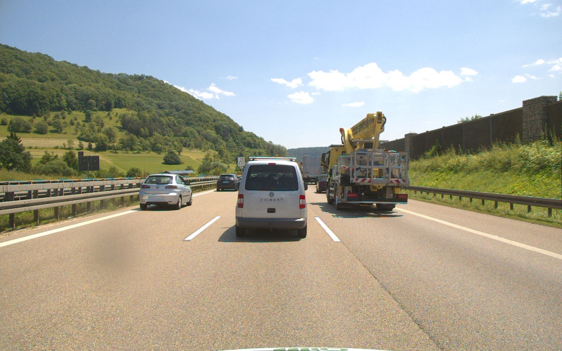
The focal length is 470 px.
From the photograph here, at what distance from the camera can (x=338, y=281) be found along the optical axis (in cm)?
676

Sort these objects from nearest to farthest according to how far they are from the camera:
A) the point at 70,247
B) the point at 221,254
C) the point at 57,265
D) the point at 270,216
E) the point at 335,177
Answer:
the point at 57,265 → the point at 221,254 → the point at 70,247 → the point at 270,216 → the point at 335,177

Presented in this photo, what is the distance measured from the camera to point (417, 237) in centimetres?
1151

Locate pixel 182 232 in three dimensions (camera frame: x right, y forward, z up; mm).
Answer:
(-2662, 12153, -1464)

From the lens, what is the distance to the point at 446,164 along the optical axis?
3871 cm

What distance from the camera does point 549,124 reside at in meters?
28.5

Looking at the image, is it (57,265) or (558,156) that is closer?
(57,265)

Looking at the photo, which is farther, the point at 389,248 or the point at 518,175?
the point at 518,175

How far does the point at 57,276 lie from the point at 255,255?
335 cm

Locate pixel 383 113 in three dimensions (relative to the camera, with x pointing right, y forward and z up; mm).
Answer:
(3767, 18127, 2166)

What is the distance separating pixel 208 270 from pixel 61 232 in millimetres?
6497

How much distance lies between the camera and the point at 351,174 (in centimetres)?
1983

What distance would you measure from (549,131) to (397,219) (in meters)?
18.0

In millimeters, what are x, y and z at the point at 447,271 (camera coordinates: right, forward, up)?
(2557, 7464, -1489)

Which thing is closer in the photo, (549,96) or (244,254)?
(244,254)

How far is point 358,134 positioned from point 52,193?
497 inches

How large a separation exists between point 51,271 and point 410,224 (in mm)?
10257

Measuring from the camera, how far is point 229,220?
15.3 meters

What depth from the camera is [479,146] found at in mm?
37973

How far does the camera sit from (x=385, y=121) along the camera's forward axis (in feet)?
59.6

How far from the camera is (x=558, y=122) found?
91.0 ft

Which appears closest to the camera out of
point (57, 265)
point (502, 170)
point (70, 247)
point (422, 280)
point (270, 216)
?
point (422, 280)

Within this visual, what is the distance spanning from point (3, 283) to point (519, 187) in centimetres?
2357
